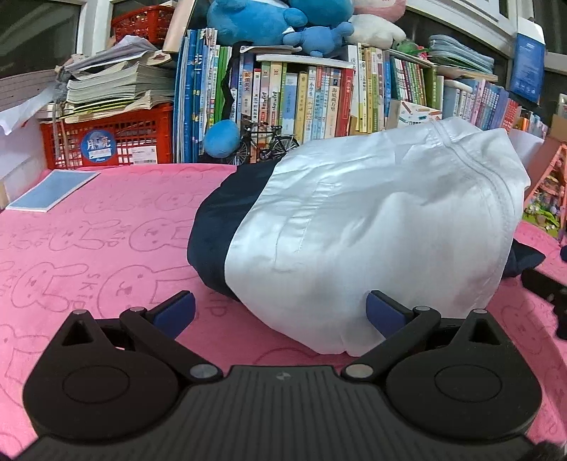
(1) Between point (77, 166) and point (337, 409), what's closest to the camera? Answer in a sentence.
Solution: When point (77, 166) and point (337, 409) are compared by distance to the camera, the closer is point (337, 409).
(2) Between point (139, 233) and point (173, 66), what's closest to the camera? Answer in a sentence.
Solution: When point (139, 233) and point (173, 66) are compared by distance to the camera, the closer is point (139, 233).
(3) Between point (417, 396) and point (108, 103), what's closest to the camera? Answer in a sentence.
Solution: When point (417, 396) and point (108, 103) are compared by distance to the camera, the closer is point (417, 396).
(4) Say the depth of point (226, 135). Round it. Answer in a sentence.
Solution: From the viewpoint of this photo, point (226, 135) is 0.46 m away.
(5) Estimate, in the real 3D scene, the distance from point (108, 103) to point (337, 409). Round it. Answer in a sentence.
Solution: The vector from point (108, 103) to point (337, 409) has a length of 0.54 m.
